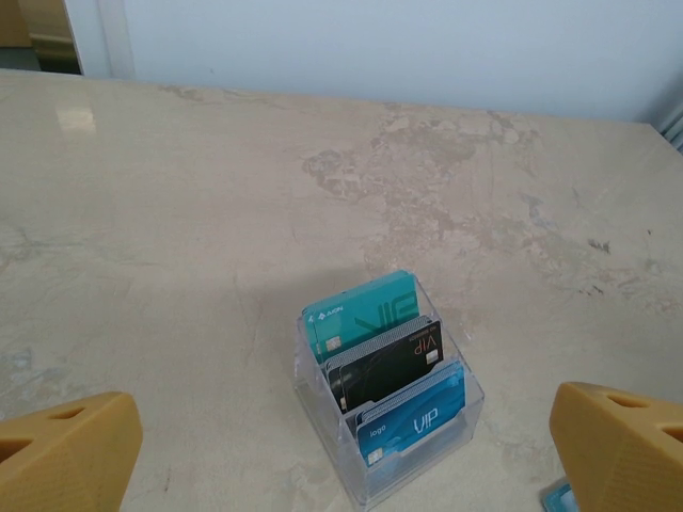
Direction to move the gripper sideways, away from the teal card at pixel (363, 317): left.
In the image, the sideways direction away from the black card at pixel (386, 363) for the gripper is left.
The gripper backs away from the blue card at pixel (416, 421) by moving to the left.
best vertical move in the frame to get closer to the blue card at pixel (416, 421): down
